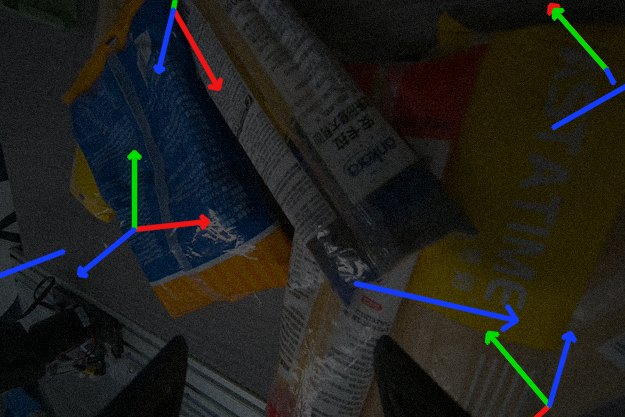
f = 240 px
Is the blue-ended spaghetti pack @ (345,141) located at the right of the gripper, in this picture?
yes

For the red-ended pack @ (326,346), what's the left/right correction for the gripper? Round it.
right 3 cm

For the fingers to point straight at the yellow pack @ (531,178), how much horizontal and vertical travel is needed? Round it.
right 12 cm; up 5 cm

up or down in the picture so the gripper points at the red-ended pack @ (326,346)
down

